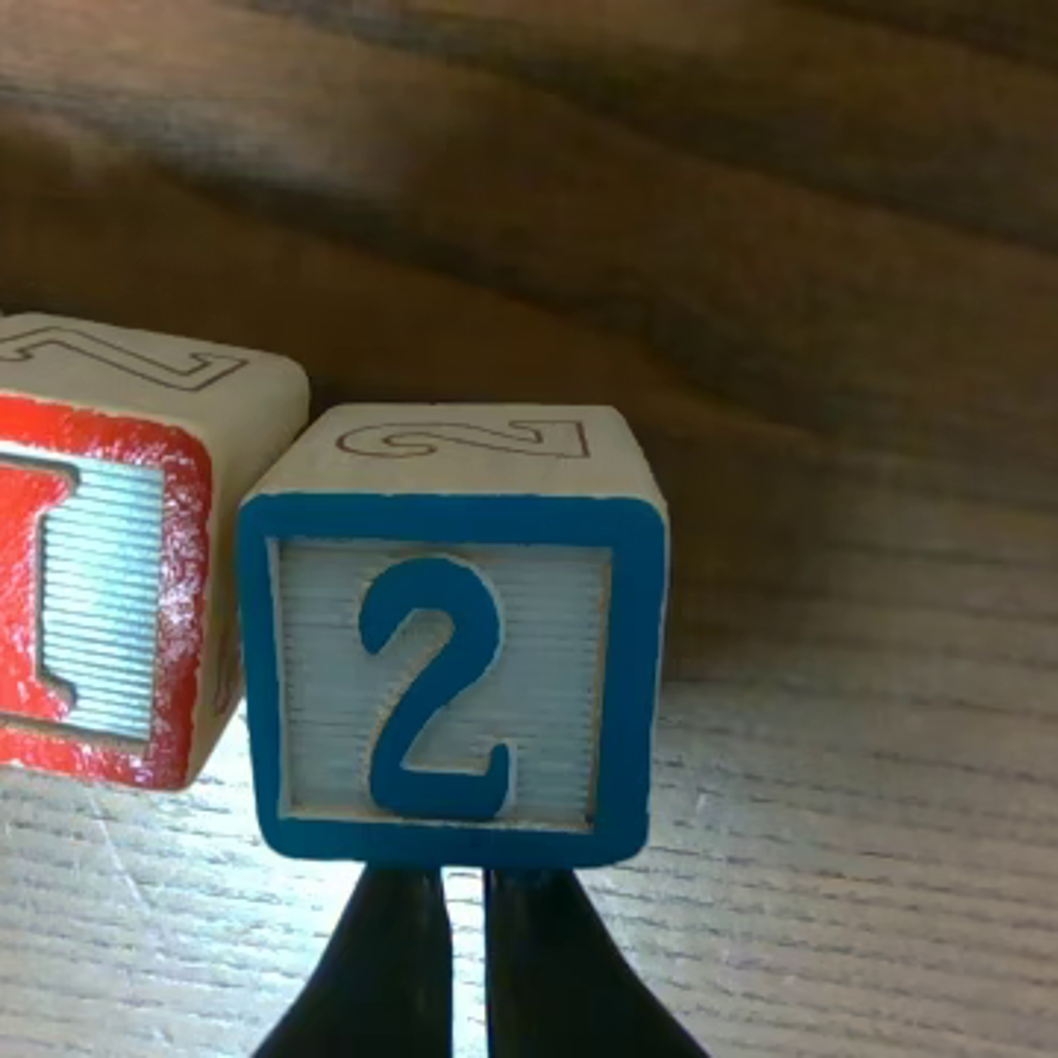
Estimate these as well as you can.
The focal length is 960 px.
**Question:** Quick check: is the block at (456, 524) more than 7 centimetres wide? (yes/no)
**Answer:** No

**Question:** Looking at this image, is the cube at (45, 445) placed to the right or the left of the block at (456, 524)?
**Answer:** Left

